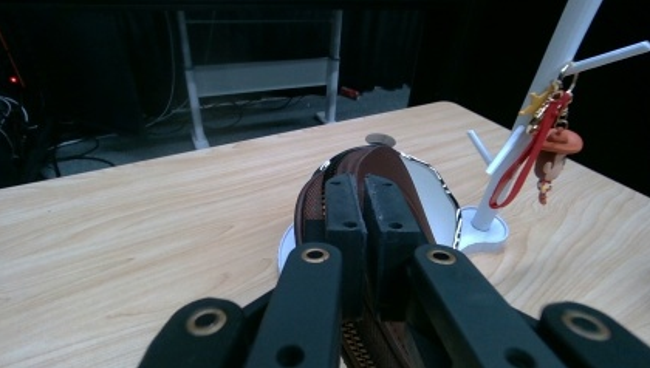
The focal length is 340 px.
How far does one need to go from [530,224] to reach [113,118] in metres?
1.69

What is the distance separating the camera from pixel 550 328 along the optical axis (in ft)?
0.18

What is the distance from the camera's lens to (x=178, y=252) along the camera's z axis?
0.33 meters

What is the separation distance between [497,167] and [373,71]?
90.07 inches

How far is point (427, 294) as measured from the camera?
2.55 inches

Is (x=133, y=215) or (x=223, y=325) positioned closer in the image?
(x=223, y=325)

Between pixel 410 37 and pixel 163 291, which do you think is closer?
pixel 163 291

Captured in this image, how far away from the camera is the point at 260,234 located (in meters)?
0.36

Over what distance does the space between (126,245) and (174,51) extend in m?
1.69

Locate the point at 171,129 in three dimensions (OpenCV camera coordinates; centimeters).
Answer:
(-90.7, -32.4, 196.2)

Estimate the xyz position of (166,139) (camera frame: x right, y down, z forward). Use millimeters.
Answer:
(-882, -245, 1852)

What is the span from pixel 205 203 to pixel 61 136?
1.83m

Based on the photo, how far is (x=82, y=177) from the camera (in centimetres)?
41.5

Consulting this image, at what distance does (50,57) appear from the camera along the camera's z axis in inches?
58.24

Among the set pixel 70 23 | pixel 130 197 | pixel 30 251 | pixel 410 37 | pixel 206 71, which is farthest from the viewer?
pixel 410 37

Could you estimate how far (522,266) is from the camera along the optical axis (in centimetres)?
34.8

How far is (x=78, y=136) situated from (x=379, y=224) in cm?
215.8

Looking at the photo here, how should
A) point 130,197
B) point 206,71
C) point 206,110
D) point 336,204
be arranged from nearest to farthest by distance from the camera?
1. point 336,204
2. point 130,197
3. point 206,71
4. point 206,110

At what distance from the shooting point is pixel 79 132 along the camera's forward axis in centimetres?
177.9

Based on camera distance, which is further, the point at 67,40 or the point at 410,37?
the point at 410,37

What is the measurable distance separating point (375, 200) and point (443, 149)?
489mm

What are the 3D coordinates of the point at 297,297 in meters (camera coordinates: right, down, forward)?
(-0.005, 0.020, 0.060)

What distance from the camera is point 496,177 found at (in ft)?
1.00
